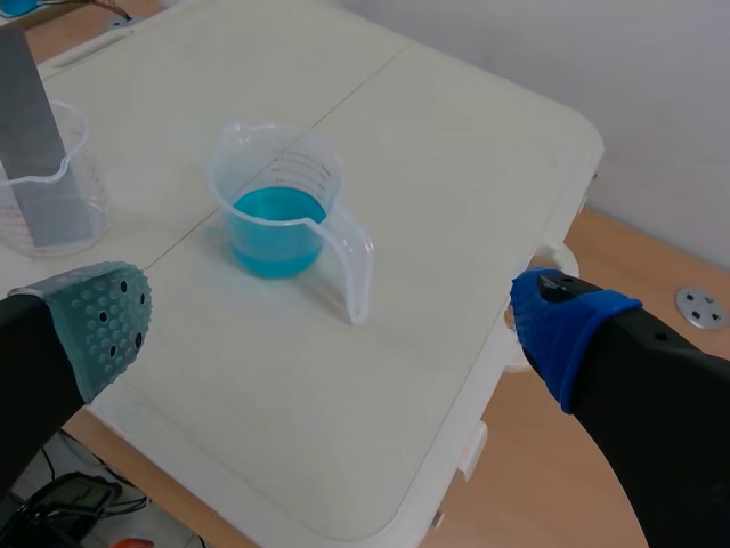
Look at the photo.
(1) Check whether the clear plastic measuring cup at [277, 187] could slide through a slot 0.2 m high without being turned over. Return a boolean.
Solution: true
